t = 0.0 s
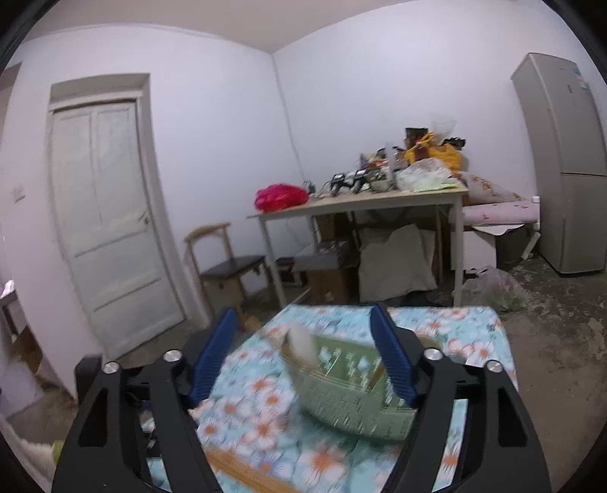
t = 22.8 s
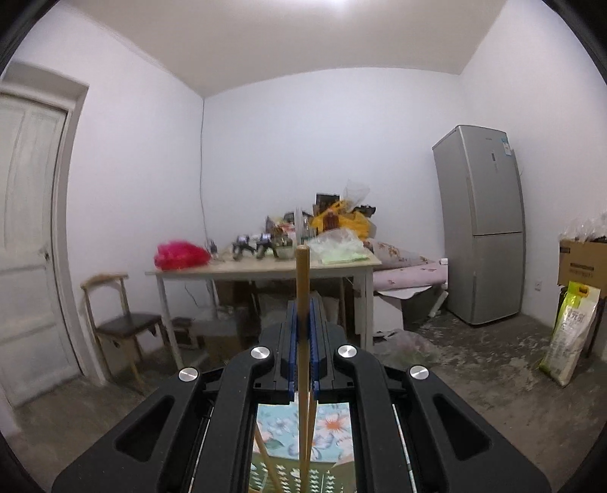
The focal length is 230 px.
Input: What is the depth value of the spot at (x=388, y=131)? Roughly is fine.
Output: 7 ft
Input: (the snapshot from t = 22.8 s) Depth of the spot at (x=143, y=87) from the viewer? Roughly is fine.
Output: 5 ft
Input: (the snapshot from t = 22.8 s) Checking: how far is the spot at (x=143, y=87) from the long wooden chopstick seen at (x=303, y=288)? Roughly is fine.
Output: 8 ft
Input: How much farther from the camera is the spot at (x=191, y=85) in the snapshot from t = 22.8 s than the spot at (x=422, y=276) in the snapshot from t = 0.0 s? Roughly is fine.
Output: 2 ft
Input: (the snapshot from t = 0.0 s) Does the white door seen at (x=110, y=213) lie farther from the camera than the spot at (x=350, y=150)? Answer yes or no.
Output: no
